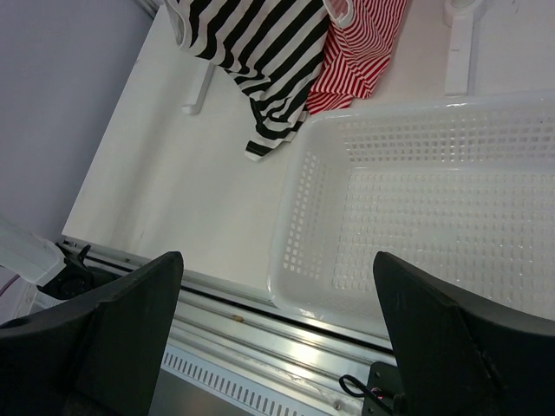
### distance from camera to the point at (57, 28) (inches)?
31.5 inches

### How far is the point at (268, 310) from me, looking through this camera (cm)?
51.4 centimetres

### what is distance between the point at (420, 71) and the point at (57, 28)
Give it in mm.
827 millimetres

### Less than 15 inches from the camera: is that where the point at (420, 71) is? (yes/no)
no

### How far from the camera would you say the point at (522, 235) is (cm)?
39.4 centimetres

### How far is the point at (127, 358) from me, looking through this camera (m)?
0.096 metres

